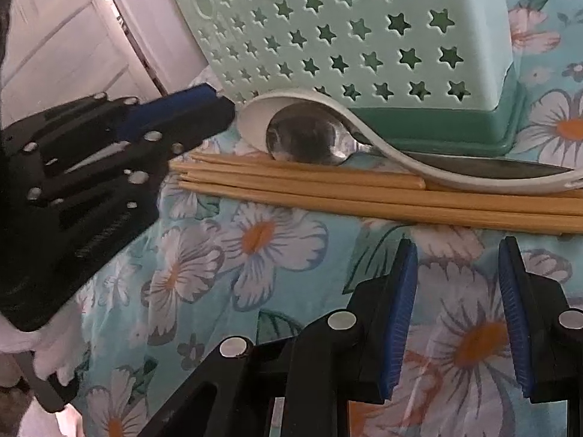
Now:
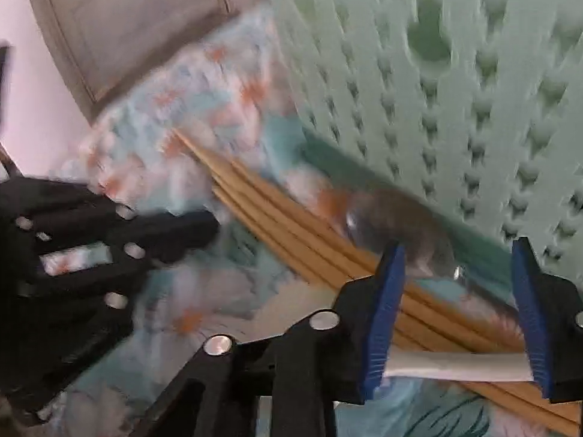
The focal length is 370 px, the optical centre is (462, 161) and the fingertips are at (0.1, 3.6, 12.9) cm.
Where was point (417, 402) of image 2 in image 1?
[350, 254]
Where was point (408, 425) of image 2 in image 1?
[345, 276]
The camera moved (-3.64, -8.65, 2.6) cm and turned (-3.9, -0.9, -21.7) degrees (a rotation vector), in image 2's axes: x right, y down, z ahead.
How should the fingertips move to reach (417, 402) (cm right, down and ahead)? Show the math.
Match in image 1: (350, 254)
Lens distortion: too large to triangulate
Depth ≈ 12.3 cm
Right of the camera ≈ -1.8 cm
Down from the camera ≈ 9.6 cm
Offset = (right, down, depth) - fingertips = (-1.8, 9.6, 12.3) - (0.1, 3.6, 12.9) = (-1.9, 6.0, -0.6) cm
If I closed now, would that point be between the fingertips? no
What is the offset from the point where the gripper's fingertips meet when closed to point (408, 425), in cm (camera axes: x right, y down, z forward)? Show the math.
Match in image 1: (345, 276)
Lens distortion: too large to triangulate
Depth ≈ 11.6 cm
Right of the camera ≈ -2.1 cm
Down from the camera ≈ 10.3 cm
Offset = (right, down, depth) - fingertips = (-2.1, 10.3, 11.6) - (0.1, 3.6, 12.9) = (-2.2, 6.7, -1.3) cm
If I closed now, would that point be between the fingertips? no
